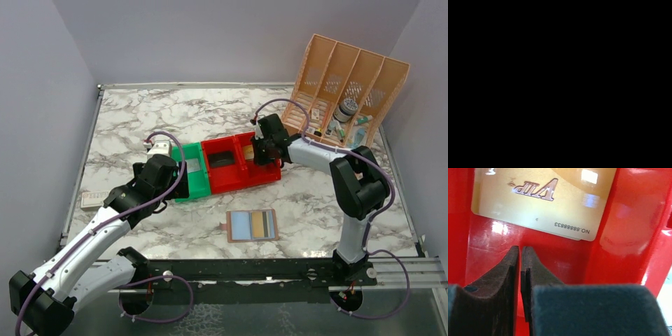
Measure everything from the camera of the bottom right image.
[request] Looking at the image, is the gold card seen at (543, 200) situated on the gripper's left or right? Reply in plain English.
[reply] Relative to the end effector, the gold card seen at (543, 200) falls on the right.
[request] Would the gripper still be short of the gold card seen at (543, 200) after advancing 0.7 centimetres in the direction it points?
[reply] Yes
